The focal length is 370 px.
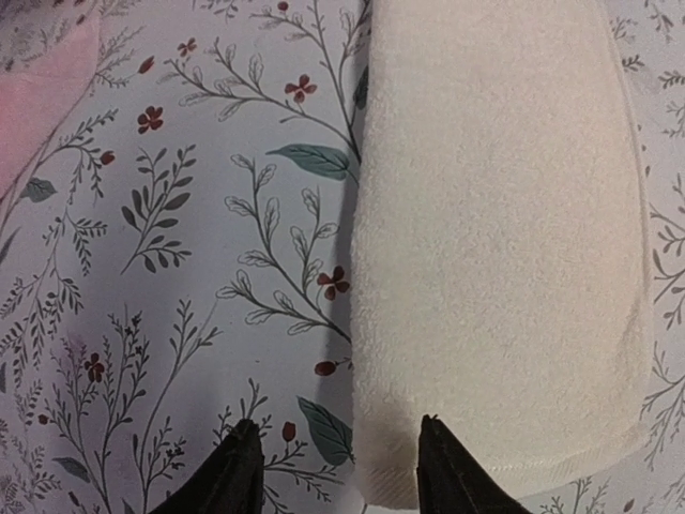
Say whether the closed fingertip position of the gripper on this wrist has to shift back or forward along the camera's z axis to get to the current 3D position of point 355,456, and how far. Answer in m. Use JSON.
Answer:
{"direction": "forward", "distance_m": 0.025}

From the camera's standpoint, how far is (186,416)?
0.456 feet

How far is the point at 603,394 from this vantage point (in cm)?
11.7

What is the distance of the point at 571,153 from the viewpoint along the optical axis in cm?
13.4

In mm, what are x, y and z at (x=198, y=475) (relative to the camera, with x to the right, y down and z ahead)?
(-30, 47, 63)

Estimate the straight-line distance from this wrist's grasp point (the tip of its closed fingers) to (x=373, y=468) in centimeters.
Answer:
3.7

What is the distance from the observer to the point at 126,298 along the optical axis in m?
0.15

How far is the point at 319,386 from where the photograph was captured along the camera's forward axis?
134 mm

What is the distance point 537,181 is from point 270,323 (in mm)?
124

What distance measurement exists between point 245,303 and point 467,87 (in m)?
0.13

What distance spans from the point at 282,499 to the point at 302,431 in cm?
3.5

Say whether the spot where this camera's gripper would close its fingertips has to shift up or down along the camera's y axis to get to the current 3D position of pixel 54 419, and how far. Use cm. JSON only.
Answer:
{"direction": "down", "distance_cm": 4.2}

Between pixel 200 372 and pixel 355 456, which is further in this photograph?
pixel 200 372

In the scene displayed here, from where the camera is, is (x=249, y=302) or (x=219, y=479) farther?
(x=249, y=302)

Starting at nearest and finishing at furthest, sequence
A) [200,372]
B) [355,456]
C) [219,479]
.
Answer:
1. [219,479]
2. [355,456]
3. [200,372]

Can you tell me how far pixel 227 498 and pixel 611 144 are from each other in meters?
0.19

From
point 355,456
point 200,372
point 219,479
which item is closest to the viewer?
point 219,479

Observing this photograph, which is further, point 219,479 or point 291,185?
point 291,185

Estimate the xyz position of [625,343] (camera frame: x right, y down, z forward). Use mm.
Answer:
(123, 39, 120)

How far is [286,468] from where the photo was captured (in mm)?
131

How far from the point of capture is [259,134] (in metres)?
0.15

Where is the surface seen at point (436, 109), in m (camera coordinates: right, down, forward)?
(0.041, -0.060, 0.142)

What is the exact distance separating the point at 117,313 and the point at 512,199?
0.18m

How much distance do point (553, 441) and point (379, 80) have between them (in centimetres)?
16.6

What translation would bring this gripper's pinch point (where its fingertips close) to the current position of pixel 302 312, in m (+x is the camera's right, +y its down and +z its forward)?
(-0.015, -0.029, 0.045)

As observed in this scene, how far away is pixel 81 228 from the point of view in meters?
0.16

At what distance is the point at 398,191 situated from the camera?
0.14m
